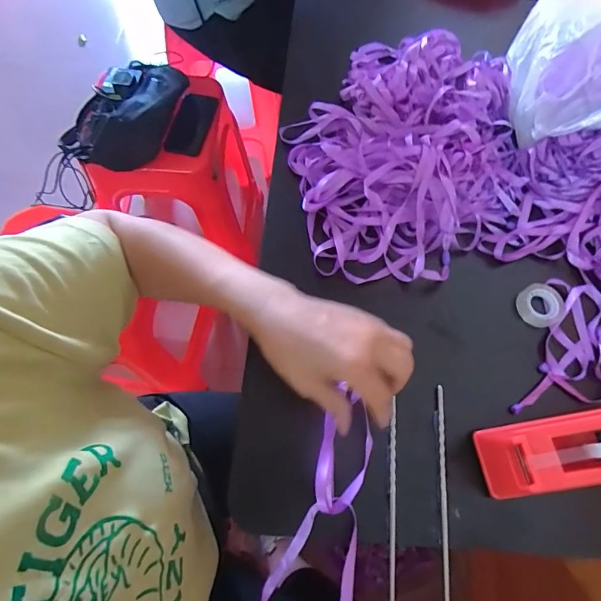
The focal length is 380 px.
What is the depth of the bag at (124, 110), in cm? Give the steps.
Endpoints: (151, 64), (105, 168)
Real size ≈ 24.5 cm
Apparent size = √((151 − 105)² + (168 − 64)²) = 114 px
Depth = focal length × real size ÷ apparent size = 380 × 24.5 ÷ 114 = 81.7 cm
